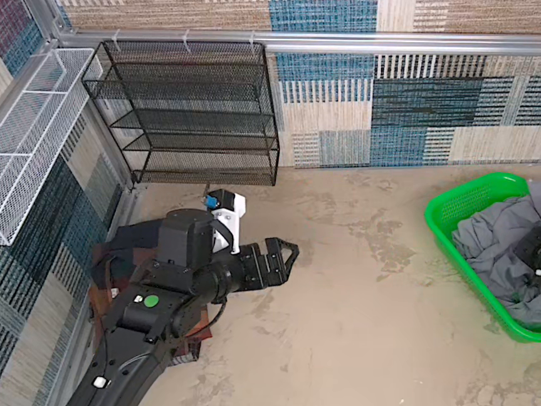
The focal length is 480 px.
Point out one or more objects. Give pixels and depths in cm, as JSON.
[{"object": "black wire shelf rack", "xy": [220, 127], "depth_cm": 116.8}]
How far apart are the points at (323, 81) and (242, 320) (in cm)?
55.3
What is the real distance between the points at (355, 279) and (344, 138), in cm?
37.8
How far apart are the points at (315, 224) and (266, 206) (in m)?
0.14
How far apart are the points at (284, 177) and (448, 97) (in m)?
0.45
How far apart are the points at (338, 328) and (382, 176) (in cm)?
44.1
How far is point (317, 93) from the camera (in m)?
1.10
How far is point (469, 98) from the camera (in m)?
1.12
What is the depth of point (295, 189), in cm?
120.1
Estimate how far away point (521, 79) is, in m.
1.09
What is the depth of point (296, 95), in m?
1.11
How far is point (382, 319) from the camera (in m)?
0.96
